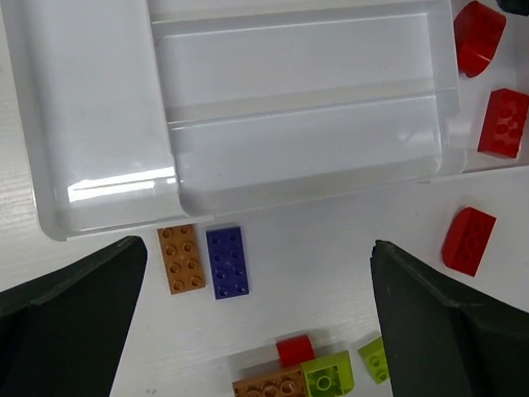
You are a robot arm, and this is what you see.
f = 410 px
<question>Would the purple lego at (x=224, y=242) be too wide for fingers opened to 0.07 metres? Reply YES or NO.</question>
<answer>NO</answer>
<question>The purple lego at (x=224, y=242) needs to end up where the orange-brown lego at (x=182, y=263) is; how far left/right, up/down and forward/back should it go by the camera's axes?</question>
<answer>left: 0.037 metres, down: 0.018 metres, back: 0.006 metres</answer>
